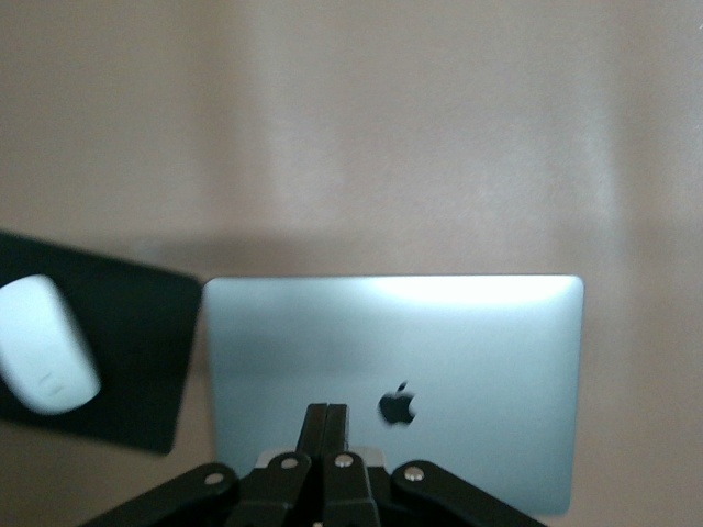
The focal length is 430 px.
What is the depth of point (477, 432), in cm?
35.7
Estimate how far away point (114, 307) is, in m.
0.347
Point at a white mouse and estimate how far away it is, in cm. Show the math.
Pixel: (44, 346)
Endpoints: (10, 282), (65, 411)
Apparent span = sqrt((65 - 10)^2 + (411 - 282)^2) = 140 px
Actual span: about 11.2 cm
Distance from the camera = focal length * actual span / apparent span = 430 * 11.2 / 140 = 34.4 cm
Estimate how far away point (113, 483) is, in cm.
36.7
